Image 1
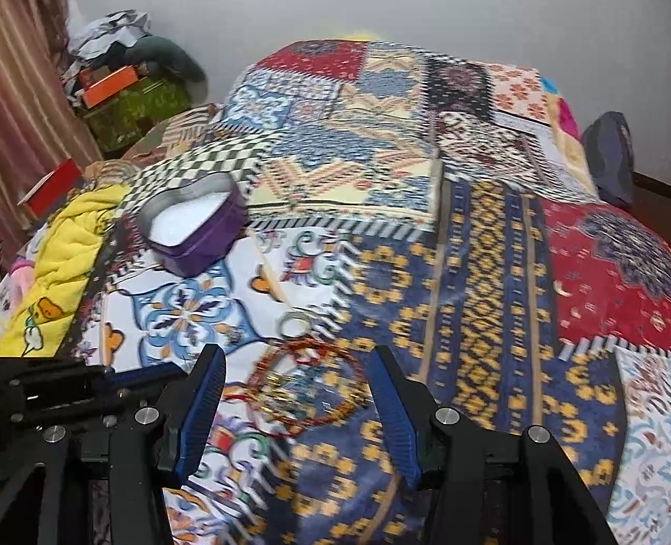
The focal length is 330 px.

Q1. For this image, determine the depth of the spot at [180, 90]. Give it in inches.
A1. 57.0 in

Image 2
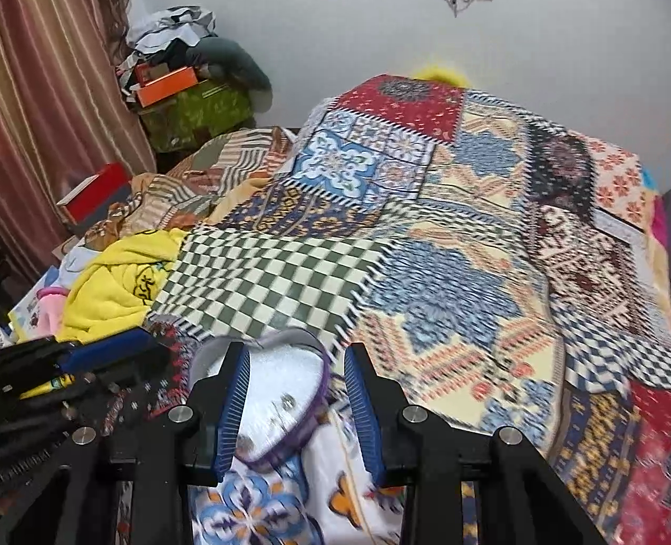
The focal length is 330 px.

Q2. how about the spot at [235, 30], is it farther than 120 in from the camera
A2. no

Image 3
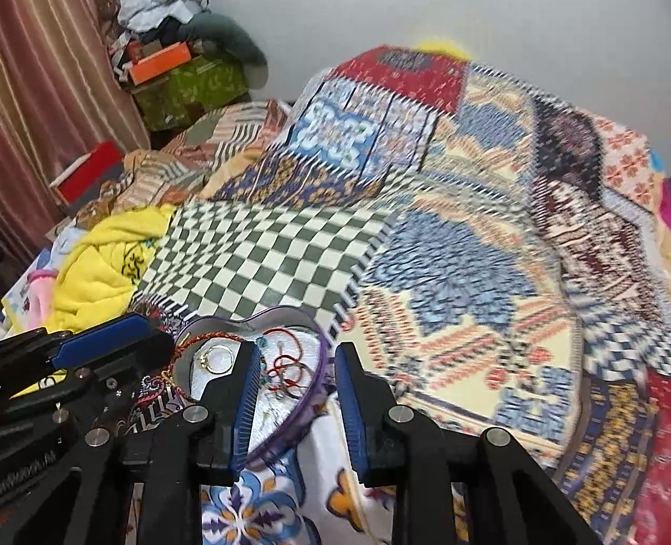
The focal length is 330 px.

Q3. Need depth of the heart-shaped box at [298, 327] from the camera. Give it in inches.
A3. 7.8 in

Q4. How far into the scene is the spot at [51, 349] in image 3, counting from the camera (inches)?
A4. 4.6 in

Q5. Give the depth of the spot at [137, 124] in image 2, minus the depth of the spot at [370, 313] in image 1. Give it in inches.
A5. 46.0 in

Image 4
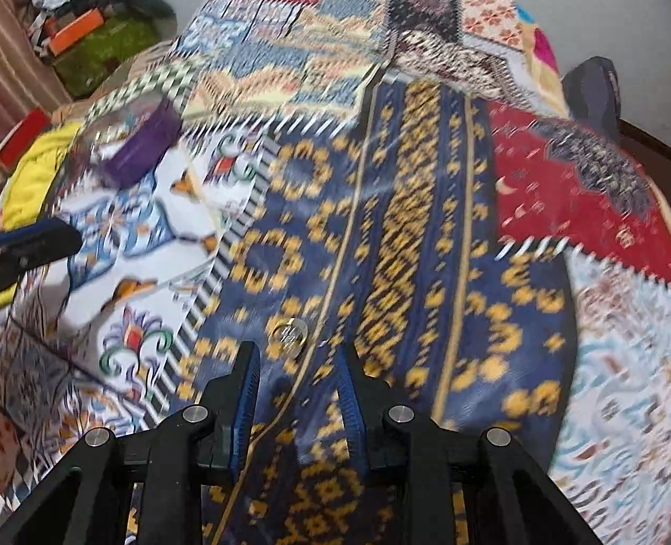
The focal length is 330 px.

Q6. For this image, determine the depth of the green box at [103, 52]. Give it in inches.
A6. 37.9 in

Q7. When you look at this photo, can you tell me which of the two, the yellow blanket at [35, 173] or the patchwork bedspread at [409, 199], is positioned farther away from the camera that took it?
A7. the yellow blanket

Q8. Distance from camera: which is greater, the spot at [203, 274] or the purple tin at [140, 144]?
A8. the purple tin at [140, 144]

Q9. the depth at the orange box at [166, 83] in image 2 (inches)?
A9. 44.3 in

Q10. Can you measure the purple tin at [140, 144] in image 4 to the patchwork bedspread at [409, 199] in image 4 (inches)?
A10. 8.0 in

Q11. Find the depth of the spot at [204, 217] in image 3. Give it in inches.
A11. 13.5 in

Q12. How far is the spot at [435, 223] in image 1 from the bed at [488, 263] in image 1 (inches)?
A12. 1.9 in

